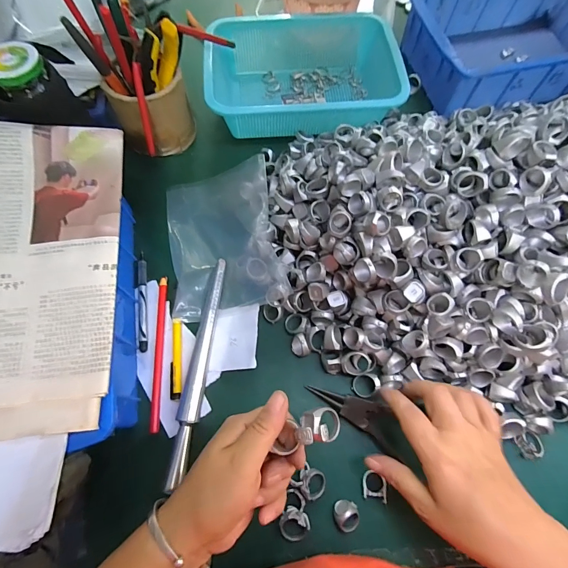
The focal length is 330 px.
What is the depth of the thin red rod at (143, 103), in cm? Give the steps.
Edge pixels: (134, 61), (152, 156)
Real size parallel to the image plane ~ 11.7 cm
Size in pixels = sqrt((152 - 134)**2 + (156 - 61)**2) = 97 px
Distance from the camera = focal length * real size / size in pixels = 330 * 11.7 / 97 = 39.8 cm
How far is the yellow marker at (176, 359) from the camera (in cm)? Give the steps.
Edge pixels: (176, 319), (176, 400)
Real size parallel to the image plane ~ 8.7 cm
Size in pixels = 400 - 319 = 81 px
Distance from the camera = focal length * real size / size in pixels = 330 * 8.7 / 81 = 35.4 cm
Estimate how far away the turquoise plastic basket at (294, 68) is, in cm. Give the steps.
Edge pixels: (202, 83), (406, 70)
Real size parallel to the image plane ~ 30.3 cm
Size in pixels = sqrt((406 - 202)**2 + (83 - 70)**2) = 204 px
Distance from the camera = focal length * real size / size in pixels = 330 * 30.3 / 204 = 49.0 cm
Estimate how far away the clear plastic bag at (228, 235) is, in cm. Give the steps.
Edge pixels: (205, 179), (232, 308)
Real size parallel to the image plane ~ 16.0 cm
Size in pixels = sqrt((232 - 205)**2 + (308 - 179)**2) = 132 px
Distance from the camera = focal length * real size / size in pixels = 330 * 16.0 / 132 = 40.0 cm
